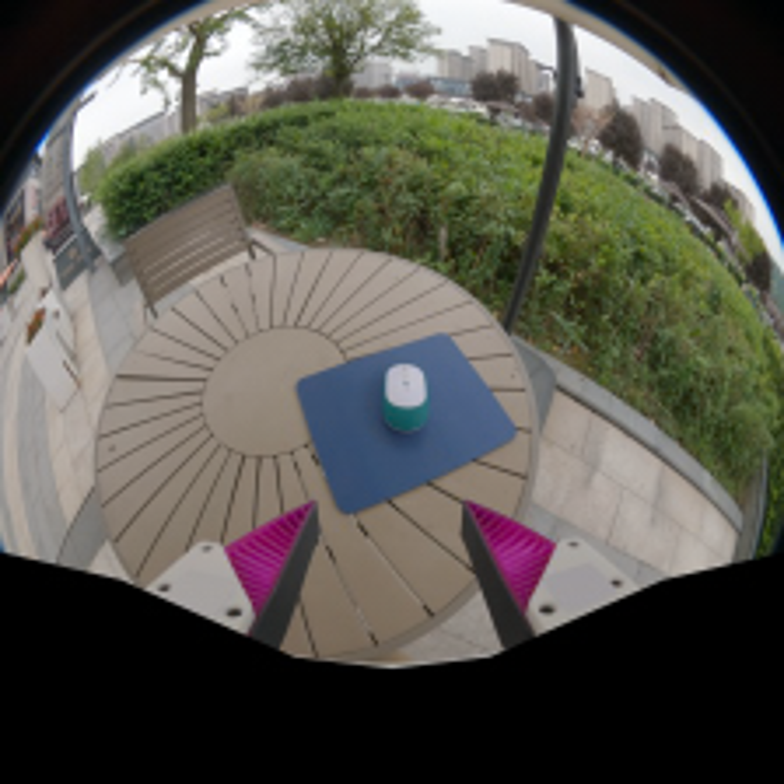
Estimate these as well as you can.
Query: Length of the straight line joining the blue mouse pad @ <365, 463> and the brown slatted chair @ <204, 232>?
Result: Straight line: 103.1 centimetres.
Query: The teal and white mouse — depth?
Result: I'd estimate 37.0 centimetres.
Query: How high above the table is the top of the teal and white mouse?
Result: It reaches 4.6 centimetres.
